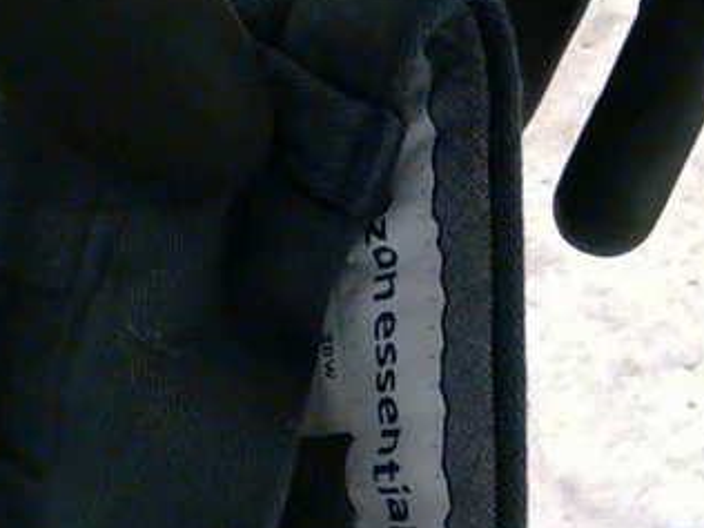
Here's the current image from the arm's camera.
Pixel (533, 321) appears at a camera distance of 67.4 centimetres.
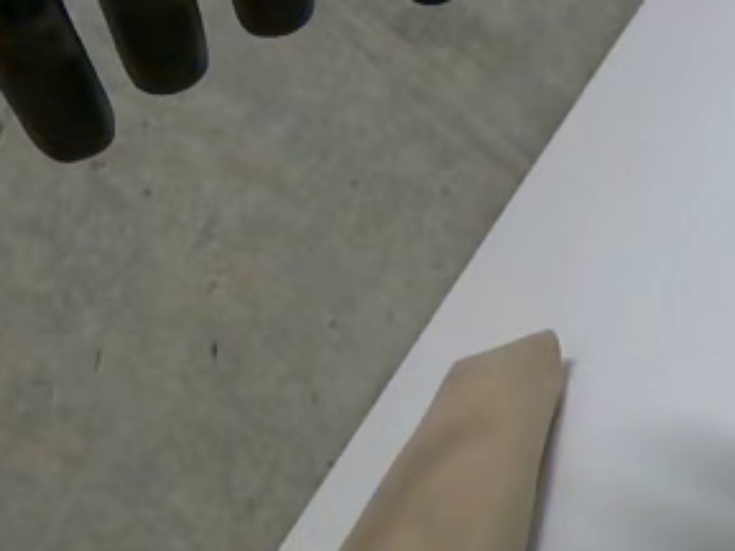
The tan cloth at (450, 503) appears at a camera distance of 37.0 centimetres.
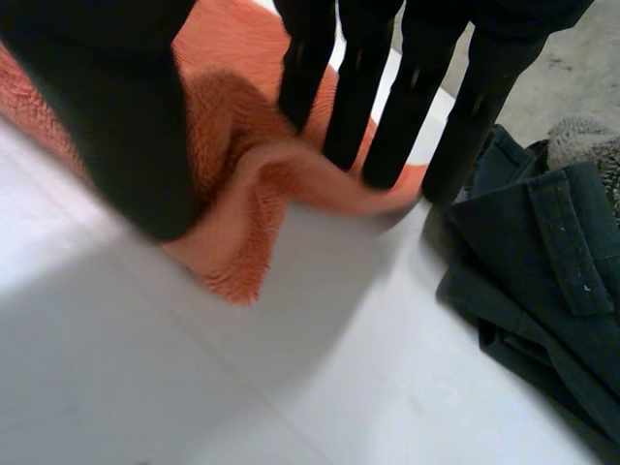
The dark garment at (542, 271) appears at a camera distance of 15.2 centimetres.
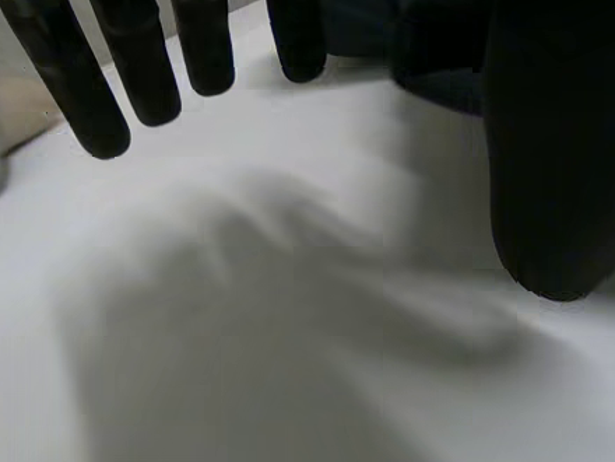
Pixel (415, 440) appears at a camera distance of 11.2 centimetres.
